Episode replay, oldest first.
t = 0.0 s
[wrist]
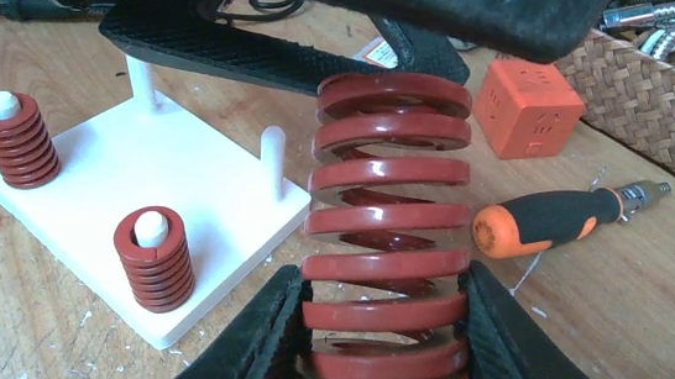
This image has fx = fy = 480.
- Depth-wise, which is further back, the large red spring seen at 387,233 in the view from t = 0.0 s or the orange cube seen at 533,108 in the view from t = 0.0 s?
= orange cube
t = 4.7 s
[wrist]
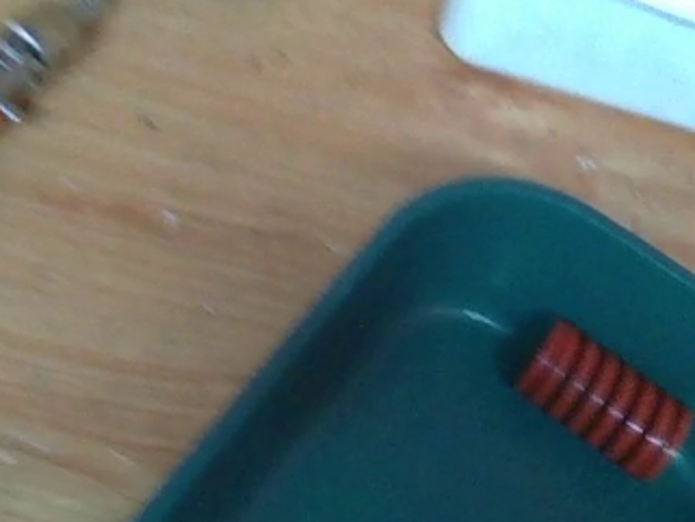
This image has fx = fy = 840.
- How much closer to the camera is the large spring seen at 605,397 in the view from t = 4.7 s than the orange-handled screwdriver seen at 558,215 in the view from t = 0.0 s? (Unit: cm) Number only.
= 4.4
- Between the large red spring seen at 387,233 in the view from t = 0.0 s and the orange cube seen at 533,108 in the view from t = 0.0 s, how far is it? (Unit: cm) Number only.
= 30.3
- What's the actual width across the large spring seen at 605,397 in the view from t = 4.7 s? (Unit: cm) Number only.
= 2.8
